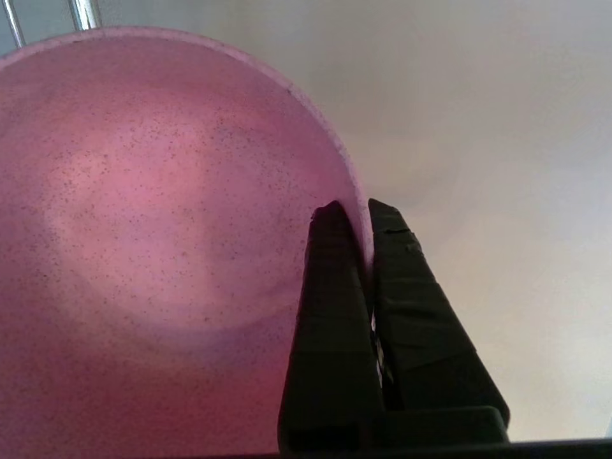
Which lies at a shorter distance from the camera: the point at (334, 25) or the point at (582, 127)? -> the point at (582, 127)
Camera-to-pink bowl seen at (121, 224) range, in centimeters? -> 17.3 cm
depth of the point at (477, 150)
Report lengths in centimeters. -> 18.0 cm
Are the camera and the point at (463, 136) separated by more than 40 cm? -> no
Along the viewing direction, how far away is the point at (593, 242), in centimeters? -> 17.4 cm
dist the point at (582, 127) to the point at (463, 136), in centimeters? -> 4.5 cm
